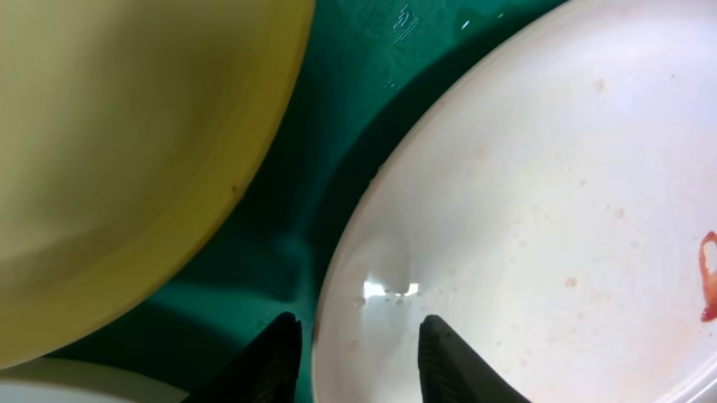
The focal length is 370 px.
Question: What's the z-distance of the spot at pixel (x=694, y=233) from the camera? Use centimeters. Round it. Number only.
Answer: 12

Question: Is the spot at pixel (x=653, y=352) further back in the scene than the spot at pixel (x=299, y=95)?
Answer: yes

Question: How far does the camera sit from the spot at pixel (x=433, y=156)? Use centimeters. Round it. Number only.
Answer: 10

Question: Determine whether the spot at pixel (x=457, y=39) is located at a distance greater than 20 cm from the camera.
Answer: no

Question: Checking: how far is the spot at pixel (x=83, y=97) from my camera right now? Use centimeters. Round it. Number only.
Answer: 8

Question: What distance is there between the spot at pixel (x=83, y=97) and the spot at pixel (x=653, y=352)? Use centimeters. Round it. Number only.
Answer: 21

